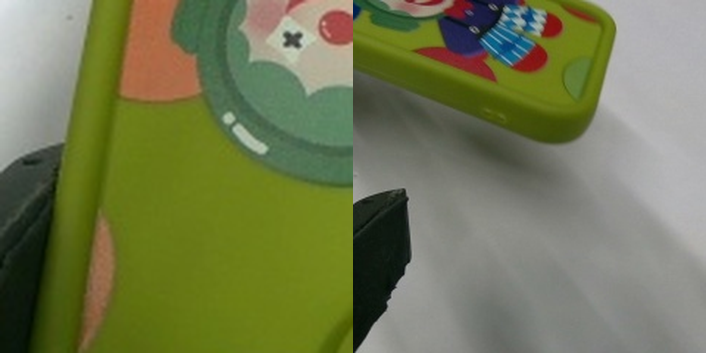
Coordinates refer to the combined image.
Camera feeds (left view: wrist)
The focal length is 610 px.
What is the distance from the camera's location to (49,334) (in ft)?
0.23

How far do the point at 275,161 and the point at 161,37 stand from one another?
23 millimetres

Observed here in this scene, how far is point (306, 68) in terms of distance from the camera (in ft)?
0.25

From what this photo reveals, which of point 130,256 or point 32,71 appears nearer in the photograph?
point 130,256

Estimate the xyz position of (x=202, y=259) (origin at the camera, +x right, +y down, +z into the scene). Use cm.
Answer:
(0.3, 0.9, 6.9)

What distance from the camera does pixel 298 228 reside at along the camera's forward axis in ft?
0.22

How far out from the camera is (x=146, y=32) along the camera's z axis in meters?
0.08

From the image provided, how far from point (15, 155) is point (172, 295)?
105 mm

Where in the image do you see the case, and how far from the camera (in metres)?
(340, 208), 0.068 metres

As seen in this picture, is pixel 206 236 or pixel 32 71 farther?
pixel 32 71

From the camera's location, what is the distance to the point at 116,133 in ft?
0.25

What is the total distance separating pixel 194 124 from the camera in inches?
2.97

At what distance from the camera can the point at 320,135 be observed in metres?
0.07

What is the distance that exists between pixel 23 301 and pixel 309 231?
0.105 feet

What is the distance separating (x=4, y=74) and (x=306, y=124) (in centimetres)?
11.7

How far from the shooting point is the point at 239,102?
75 millimetres

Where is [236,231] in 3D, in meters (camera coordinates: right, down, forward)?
(0.007, 0.006, 0.070)

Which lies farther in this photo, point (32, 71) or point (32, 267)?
point (32, 71)
